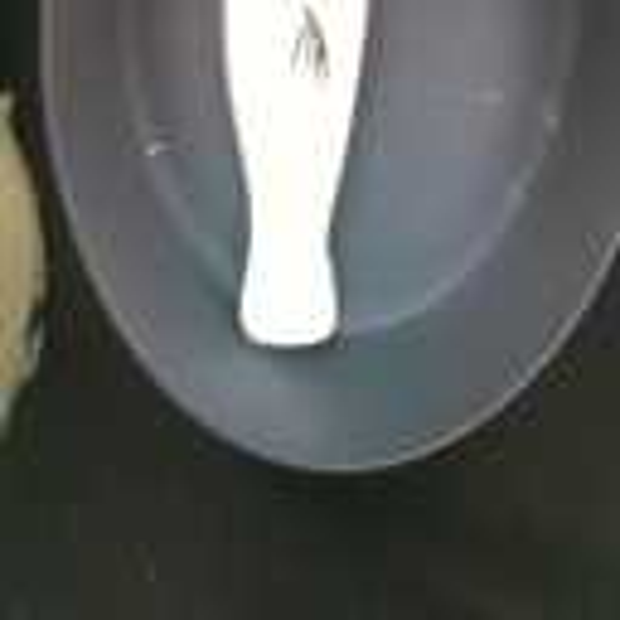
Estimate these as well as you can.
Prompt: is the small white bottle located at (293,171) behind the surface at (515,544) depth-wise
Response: no

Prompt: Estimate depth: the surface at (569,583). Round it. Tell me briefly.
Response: The depth is 0.21 m.

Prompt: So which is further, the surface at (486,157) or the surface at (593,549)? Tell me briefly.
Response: I'd go with the surface at (593,549).

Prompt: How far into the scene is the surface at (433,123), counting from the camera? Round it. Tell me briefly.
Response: About 0.15 m.

